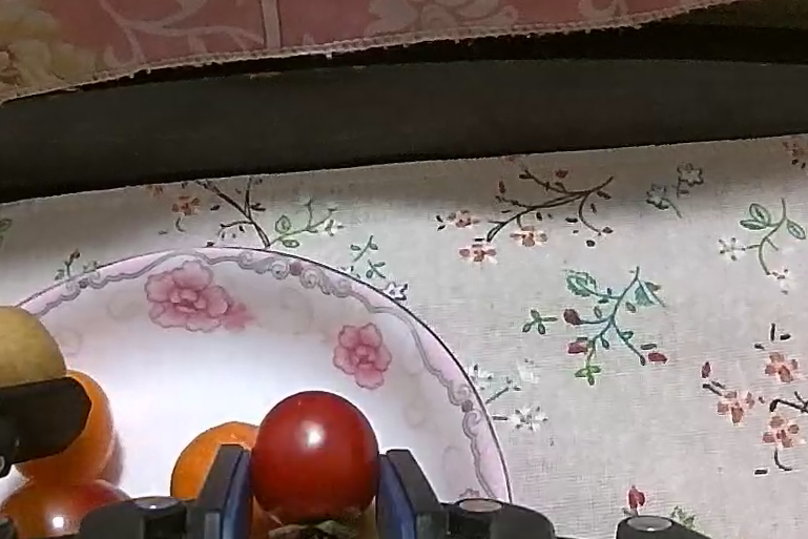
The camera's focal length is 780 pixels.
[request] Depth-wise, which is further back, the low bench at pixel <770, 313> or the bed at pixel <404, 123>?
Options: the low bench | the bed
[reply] the bed
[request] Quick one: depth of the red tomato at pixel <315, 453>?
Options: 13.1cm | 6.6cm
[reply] 13.1cm
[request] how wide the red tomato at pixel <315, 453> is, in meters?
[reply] 0.022m
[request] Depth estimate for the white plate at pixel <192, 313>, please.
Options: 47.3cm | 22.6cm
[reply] 22.6cm
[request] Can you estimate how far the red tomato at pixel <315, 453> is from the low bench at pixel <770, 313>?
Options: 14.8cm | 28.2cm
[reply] 14.8cm
